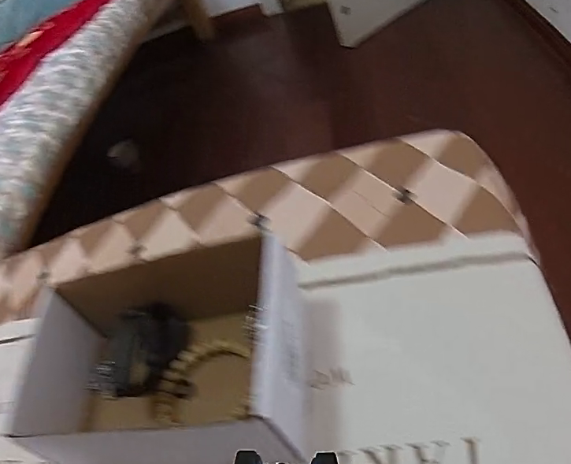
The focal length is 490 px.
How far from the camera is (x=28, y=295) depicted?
1.495 feet

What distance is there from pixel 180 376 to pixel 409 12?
179.1cm

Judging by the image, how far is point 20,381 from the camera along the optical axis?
0.277m

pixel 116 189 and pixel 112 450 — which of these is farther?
pixel 116 189

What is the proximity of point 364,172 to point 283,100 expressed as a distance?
1.112 m

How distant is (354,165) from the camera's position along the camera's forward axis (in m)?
0.424

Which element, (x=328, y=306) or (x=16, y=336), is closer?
(x=328, y=306)

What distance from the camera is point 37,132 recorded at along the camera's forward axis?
810mm

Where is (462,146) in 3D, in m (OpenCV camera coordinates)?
(0.154, -0.080, 0.408)

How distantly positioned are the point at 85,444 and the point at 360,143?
1.062m

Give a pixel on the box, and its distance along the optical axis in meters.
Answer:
(147, 438), 0.232 meters

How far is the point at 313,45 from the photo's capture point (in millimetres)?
1700

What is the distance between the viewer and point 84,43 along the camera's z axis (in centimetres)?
106.0

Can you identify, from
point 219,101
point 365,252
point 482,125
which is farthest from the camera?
point 219,101

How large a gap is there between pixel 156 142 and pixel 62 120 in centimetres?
67.2

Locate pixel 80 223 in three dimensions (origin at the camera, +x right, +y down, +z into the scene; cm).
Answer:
(-60.9, -4.7, 137.2)

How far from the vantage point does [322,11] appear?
6.350ft

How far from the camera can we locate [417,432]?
0.251 metres
